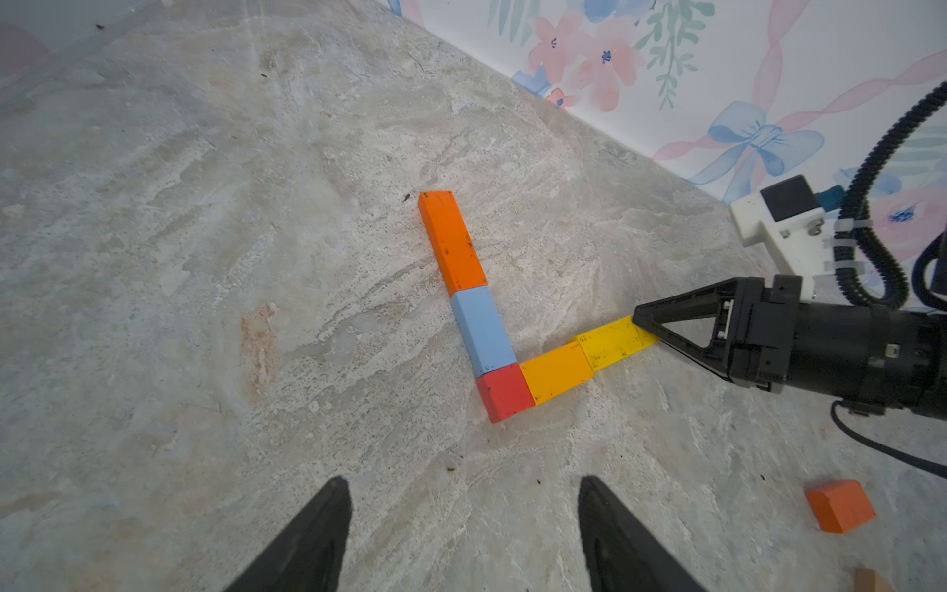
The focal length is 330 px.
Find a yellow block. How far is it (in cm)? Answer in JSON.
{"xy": [560, 368], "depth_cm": 24.9}
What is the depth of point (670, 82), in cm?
42.2
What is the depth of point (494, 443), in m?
0.224
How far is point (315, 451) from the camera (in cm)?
18.7
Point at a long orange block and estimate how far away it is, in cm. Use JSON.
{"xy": [452, 243], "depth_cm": 26.3}
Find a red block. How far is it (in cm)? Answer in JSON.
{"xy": [504, 391], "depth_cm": 22.6}
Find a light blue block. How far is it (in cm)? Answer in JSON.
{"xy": [488, 344], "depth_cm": 23.7}
